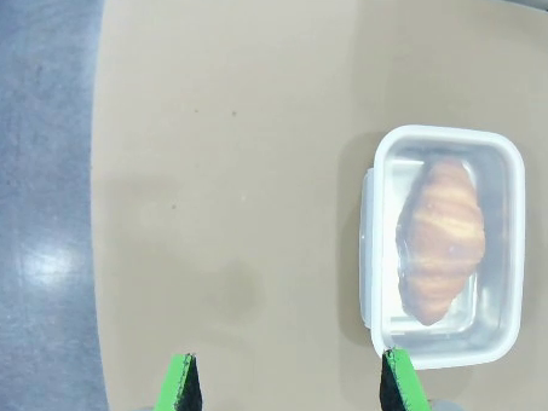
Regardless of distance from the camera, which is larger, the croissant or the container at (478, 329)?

The container

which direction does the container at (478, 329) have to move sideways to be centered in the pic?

Left

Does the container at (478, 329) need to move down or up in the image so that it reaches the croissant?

Up

